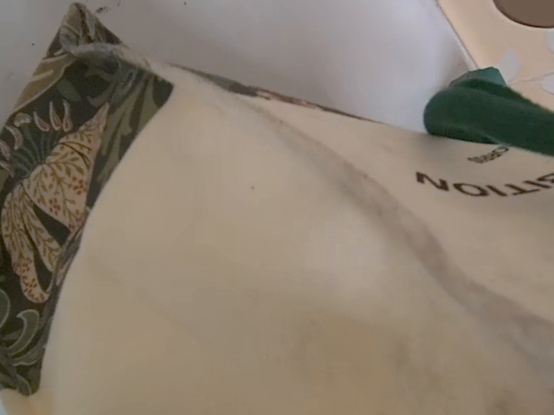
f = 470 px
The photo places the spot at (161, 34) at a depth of 0.284 meters.
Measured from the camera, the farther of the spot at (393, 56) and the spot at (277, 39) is the spot at (393, 56).
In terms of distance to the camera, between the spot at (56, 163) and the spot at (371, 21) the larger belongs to the spot at (371, 21).
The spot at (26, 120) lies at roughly 0.213 meters from the camera.
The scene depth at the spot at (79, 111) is 0.204 meters.
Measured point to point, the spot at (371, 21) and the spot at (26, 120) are 0.324 meters apart.
